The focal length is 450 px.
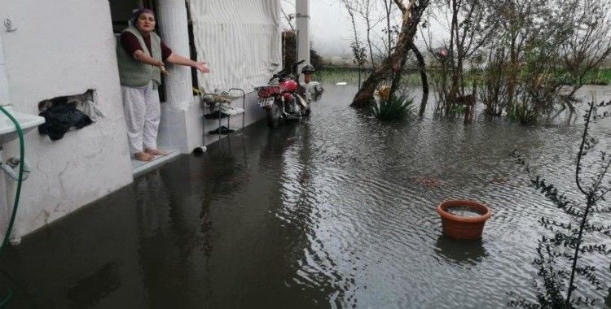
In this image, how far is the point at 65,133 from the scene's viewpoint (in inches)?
154

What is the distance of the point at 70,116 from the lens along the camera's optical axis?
3805 millimetres

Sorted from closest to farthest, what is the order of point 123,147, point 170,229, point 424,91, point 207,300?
point 207,300 → point 170,229 → point 123,147 → point 424,91

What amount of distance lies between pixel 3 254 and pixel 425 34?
10.2m

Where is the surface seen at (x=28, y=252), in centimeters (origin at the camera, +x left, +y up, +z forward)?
(204, -72, 336)

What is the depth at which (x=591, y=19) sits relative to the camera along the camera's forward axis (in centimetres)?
884

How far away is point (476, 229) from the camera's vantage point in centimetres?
349

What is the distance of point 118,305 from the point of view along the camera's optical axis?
8.93ft

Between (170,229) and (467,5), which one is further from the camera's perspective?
(467,5)

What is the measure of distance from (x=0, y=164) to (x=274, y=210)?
2.16 metres

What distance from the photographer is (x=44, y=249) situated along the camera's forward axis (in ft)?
11.2

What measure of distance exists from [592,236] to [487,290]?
4.53ft

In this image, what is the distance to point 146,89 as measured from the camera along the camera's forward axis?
5324mm

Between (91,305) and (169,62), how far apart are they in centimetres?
347

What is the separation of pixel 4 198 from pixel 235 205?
6.04 ft

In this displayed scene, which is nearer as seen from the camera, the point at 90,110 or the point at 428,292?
the point at 428,292

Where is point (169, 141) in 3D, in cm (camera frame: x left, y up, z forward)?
(183, 17, 615)

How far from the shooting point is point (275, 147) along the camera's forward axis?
670 cm

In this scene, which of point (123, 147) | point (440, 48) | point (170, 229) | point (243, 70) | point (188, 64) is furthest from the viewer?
point (440, 48)

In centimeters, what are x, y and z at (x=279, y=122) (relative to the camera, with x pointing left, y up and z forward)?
(49, 59, 837)

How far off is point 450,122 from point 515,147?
1.93 meters

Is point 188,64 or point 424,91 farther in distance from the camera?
point 424,91

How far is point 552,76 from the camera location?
8539 mm
